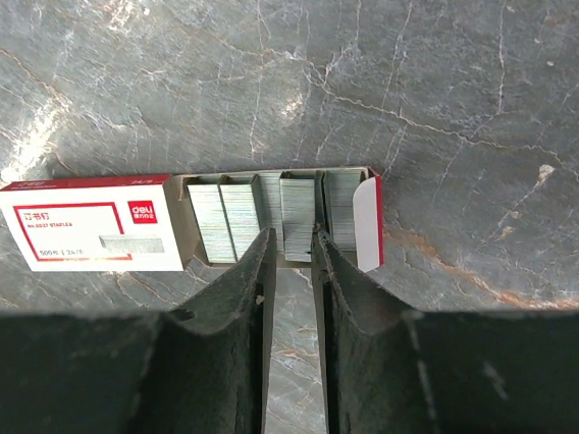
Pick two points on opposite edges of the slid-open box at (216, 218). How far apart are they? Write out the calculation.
Real span: about 14.7 cm
Opposite edges: (6, 220), (381, 218)
Span in pixels = sqrt((381 - 6)^2 + (220 - 218)^2) = 375 px
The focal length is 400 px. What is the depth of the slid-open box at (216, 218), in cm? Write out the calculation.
Depth = focal length * real span / span in pixels = 400 * 14.7 / 375 = 15.7 cm
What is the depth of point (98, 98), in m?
0.146
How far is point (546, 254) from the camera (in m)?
0.144
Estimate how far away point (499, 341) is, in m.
0.033
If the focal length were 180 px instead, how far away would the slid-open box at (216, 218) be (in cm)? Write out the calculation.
Depth = focal length * real span / span in pixels = 180 * 14.7 / 375 = 7.1 cm
